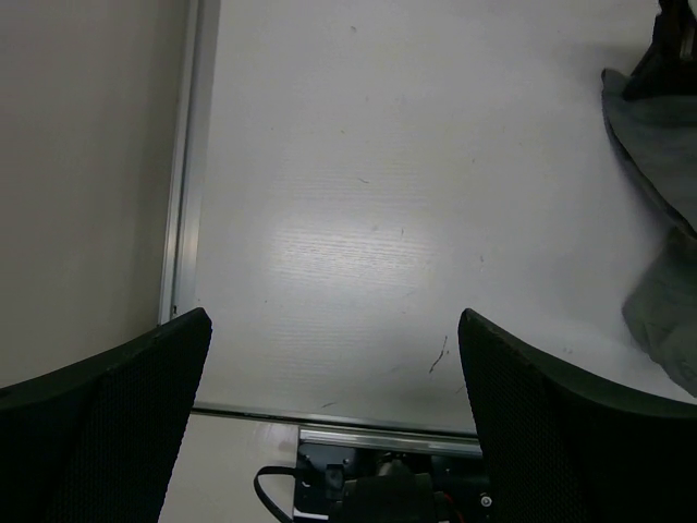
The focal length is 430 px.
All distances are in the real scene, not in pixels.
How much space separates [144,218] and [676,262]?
551 millimetres

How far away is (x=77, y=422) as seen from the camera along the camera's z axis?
7.6 centimetres

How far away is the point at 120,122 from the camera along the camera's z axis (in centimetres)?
43.6

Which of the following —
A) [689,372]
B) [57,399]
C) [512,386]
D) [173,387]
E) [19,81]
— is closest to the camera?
[57,399]

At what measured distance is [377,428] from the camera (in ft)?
1.414

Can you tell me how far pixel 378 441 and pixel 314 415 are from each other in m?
0.070

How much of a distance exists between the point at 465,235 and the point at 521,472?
360 mm

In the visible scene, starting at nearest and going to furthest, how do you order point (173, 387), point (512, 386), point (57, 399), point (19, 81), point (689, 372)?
point (57, 399) < point (512, 386) < point (173, 387) < point (19, 81) < point (689, 372)

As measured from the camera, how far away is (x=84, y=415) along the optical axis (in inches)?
3.07

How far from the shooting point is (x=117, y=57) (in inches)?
17.07

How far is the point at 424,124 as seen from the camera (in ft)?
1.465

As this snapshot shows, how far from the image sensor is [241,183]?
1.520ft

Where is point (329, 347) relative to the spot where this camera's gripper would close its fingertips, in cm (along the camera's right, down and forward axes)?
(-1.4, 6.7, 29.2)

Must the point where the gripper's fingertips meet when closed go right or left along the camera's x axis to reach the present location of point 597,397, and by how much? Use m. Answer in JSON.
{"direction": "right", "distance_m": 0.049}

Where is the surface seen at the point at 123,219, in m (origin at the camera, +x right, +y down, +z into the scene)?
(-0.236, -0.048, 0.447)

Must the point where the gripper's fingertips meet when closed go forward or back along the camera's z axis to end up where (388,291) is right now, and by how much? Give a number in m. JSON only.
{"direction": "forward", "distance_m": 0.289}

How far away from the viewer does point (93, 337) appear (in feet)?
1.335

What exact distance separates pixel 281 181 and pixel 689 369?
1.424 ft

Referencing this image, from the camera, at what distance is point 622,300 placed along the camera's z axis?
41.4 cm

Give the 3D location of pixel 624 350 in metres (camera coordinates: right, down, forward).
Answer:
(0.268, 0.082, 0.411)

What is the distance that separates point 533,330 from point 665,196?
0.177 metres

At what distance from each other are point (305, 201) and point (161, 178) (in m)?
0.170

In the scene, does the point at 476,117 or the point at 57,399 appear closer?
the point at 57,399

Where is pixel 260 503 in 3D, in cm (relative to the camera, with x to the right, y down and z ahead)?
(-9.0, 24.3, 43.3)

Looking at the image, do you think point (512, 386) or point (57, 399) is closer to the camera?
point (57, 399)

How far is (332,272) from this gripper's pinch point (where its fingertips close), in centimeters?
29.7

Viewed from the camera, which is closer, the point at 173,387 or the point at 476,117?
the point at 173,387
